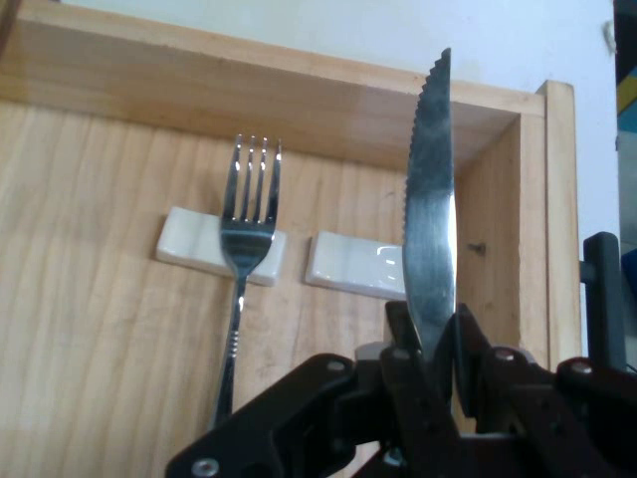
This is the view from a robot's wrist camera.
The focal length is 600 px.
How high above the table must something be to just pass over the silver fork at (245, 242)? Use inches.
1.7 inches.

